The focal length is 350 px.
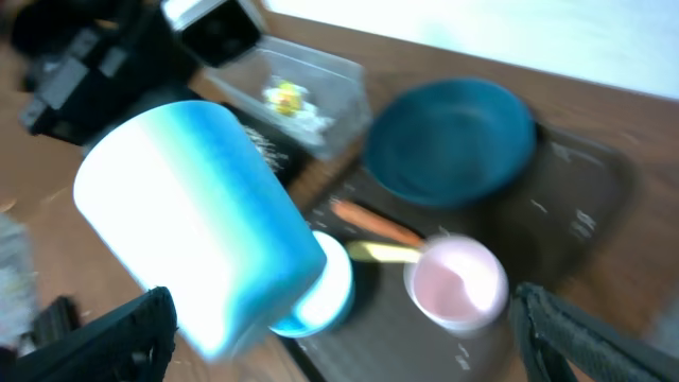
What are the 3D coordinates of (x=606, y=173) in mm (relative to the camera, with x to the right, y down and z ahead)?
(298, -18, 376)

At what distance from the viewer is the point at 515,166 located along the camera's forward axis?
0.37 metres

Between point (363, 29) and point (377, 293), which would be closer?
point (377, 293)

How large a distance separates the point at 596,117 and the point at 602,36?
0.307 feet

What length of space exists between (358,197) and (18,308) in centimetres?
101.2

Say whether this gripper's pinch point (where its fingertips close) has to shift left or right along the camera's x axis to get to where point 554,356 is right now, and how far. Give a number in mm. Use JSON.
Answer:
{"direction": "right", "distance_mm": 47}

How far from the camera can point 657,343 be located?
0.942 ft

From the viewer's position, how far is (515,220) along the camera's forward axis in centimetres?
38.4

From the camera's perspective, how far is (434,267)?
309 mm

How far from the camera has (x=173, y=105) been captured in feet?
0.43

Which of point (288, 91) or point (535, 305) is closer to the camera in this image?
point (535, 305)

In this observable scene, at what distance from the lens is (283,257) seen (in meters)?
0.13

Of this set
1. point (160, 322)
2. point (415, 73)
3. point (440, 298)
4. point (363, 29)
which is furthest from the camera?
point (363, 29)

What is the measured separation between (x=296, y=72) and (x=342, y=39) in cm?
15.3

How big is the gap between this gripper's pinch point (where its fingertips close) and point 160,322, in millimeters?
46

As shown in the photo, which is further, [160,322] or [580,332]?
[160,322]

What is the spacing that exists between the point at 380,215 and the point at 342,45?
432mm

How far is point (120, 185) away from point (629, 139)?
495 millimetres

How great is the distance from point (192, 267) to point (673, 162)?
0.47m

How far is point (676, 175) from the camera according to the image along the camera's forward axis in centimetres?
35.2

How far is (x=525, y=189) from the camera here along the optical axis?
0.40m

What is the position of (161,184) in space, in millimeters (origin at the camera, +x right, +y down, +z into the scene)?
(-62, -2, 121)

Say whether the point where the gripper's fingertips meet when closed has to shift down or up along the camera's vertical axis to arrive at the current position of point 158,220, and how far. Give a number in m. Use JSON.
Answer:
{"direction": "up", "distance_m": 0.024}

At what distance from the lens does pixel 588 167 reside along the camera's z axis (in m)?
0.39

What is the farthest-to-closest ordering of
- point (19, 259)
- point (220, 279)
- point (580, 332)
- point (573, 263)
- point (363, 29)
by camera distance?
point (19, 259) > point (363, 29) > point (573, 263) > point (220, 279) > point (580, 332)

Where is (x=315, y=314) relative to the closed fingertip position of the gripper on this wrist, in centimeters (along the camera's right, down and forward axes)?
(-2.2, 10.2, 28.1)

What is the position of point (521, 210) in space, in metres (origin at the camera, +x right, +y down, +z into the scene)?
(0.209, 0.024, 0.387)
